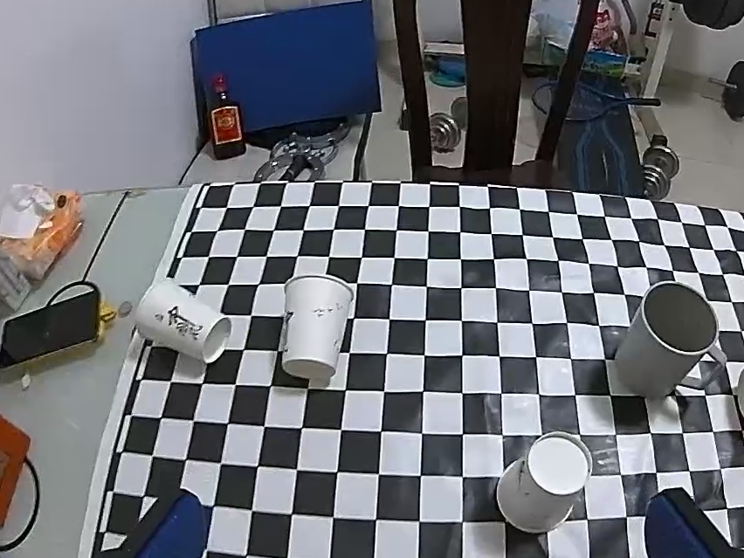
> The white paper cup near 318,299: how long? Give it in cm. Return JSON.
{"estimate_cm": 10.1}
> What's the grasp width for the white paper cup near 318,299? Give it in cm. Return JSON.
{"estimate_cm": 5.7}
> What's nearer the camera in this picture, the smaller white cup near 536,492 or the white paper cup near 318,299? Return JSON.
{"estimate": "smaller white cup"}
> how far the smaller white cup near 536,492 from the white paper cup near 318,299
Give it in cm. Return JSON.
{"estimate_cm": 26.4}
